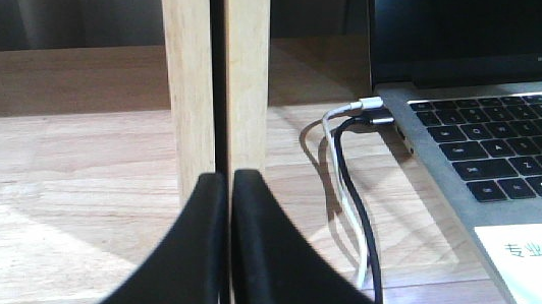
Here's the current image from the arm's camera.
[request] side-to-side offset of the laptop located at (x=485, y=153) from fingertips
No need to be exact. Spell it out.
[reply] Eighteen centimetres right
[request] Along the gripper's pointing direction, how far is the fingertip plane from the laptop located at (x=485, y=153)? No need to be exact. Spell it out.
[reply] Twenty centimetres
